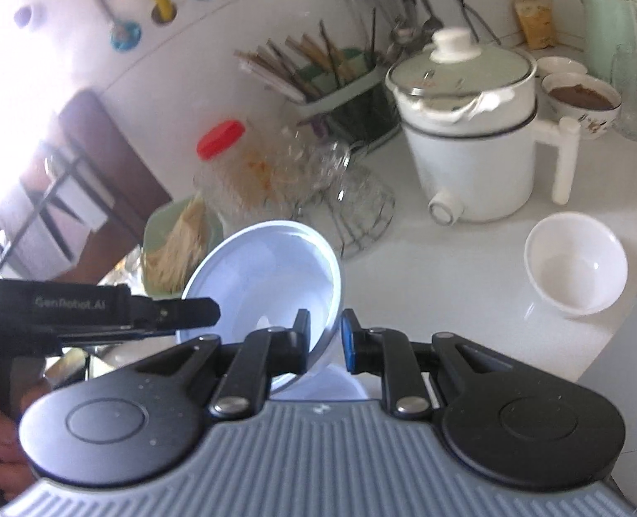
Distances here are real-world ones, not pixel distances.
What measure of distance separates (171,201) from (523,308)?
55.3 cm

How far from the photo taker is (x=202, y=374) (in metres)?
0.072

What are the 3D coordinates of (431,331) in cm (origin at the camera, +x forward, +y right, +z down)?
(30.5, 11.9, 7.9)

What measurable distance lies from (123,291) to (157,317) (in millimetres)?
29

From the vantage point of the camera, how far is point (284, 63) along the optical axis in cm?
40.6

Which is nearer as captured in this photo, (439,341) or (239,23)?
(439,341)

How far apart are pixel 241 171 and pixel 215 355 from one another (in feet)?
1.366

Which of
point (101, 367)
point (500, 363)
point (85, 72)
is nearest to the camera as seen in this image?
point (500, 363)

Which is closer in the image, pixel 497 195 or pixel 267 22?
pixel 497 195

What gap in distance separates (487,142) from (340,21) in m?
0.415

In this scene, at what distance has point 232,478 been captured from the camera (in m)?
0.038

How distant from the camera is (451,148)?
278mm

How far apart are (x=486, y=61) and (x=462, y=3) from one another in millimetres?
511

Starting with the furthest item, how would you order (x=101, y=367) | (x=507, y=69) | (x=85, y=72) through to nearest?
1. (x=101, y=367)
2. (x=85, y=72)
3. (x=507, y=69)

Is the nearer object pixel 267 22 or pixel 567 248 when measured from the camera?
pixel 567 248

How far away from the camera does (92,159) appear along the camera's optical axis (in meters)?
0.394

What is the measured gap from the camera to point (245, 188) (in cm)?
45.3

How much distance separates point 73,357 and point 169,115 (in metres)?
0.642

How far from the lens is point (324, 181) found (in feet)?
1.107

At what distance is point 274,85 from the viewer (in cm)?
42.6

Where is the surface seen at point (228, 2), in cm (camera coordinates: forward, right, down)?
(37.5, -15.8, -43.7)

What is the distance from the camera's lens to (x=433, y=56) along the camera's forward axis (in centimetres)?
26.7

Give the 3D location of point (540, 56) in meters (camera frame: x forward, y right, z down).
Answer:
(0.535, 0.611, -0.543)
